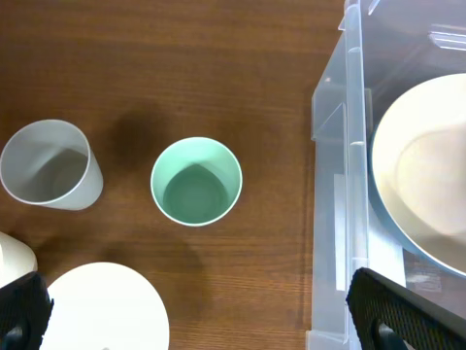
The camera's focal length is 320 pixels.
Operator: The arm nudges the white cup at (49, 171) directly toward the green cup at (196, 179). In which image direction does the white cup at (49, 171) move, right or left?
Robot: Right
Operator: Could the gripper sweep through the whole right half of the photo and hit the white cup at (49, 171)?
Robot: No
